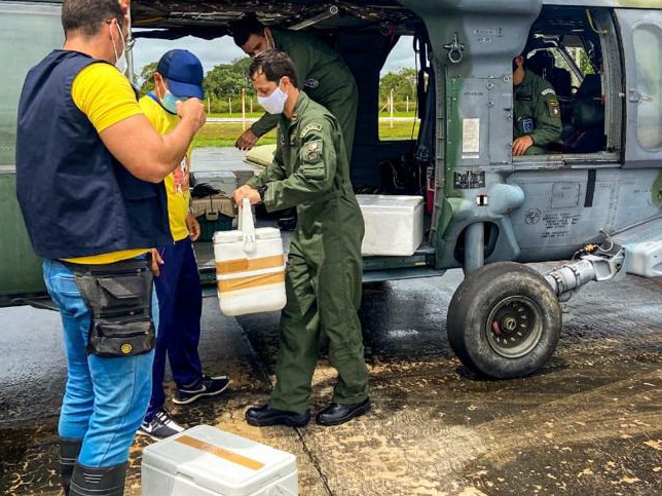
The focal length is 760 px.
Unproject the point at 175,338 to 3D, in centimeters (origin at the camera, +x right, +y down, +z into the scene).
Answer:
(-90, 52, 459)

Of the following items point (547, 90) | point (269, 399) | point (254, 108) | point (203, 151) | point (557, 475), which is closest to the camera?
point (557, 475)

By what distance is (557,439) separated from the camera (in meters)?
4.01

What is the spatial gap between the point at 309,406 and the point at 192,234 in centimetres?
119

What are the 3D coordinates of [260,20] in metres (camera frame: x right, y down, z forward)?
(-0.51, -1.65, 5.47)

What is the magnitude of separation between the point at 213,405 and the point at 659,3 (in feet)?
13.5

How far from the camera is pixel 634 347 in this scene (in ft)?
17.9

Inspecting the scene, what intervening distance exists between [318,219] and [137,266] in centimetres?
146

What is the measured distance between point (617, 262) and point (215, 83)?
40834mm

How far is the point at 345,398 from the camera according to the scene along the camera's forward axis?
4.31 metres

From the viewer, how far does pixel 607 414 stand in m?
4.30

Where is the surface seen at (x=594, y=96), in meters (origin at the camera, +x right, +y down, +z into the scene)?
(2.09, -1.21, 5.81)

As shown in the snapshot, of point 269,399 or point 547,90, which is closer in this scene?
point 269,399

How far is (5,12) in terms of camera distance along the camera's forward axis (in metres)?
4.17

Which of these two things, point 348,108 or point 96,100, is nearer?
point 96,100

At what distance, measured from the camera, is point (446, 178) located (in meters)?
4.87

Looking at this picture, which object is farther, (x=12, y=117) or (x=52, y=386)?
(x=52, y=386)

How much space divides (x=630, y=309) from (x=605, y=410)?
2423 millimetres

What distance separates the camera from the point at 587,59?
21.9ft

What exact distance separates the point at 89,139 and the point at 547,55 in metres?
4.56

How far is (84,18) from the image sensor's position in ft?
9.01

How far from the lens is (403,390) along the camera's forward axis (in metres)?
4.75

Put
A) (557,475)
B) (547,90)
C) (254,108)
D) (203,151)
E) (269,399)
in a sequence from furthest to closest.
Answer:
(254,108) → (203,151) → (547,90) → (269,399) → (557,475)
